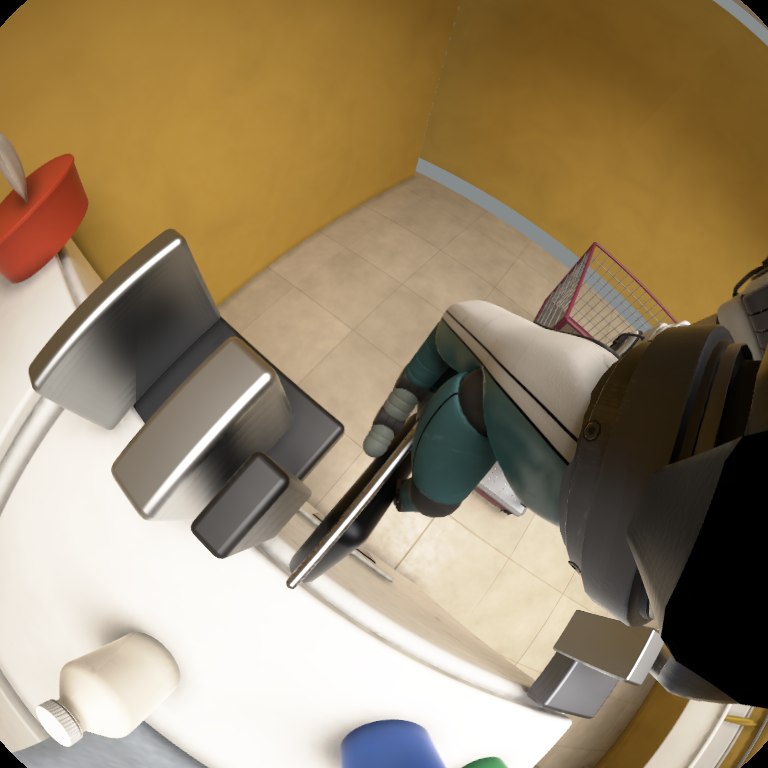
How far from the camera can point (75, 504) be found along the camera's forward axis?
24.5 centimetres

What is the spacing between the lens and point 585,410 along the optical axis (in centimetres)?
5.4

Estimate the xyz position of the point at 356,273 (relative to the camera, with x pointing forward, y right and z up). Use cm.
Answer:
(181.3, -16.5, 66.3)

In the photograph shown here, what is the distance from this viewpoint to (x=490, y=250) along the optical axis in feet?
6.838

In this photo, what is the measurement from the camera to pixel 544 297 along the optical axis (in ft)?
6.521

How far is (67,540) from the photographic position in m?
0.223

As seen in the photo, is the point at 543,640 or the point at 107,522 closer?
the point at 107,522

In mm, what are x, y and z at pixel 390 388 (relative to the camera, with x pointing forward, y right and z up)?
(1560, 32, -22)

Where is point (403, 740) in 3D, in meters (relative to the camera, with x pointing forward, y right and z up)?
(0.173, 0.020, -0.365)

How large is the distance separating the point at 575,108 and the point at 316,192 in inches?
77.53

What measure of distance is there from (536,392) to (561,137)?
273.1 centimetres

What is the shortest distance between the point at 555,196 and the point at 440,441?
2.849 meters

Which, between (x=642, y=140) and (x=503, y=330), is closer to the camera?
(x=503, y=330)

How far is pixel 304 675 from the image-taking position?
228 millimetres

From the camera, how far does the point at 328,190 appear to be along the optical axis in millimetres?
1686

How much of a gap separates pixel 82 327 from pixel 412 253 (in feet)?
6.503

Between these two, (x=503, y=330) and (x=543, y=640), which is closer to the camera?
(x=503, y=330)

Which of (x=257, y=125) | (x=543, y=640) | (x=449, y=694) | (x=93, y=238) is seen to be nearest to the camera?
(x=449, y=694)

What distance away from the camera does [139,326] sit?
25.7 centimetres

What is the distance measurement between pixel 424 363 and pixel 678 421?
0.124 meters

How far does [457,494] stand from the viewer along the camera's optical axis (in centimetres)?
10.3

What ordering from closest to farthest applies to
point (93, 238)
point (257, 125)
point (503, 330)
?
point (503, 330) < point (93, 238) < point (257, 125)

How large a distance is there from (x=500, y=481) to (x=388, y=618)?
3.689ft
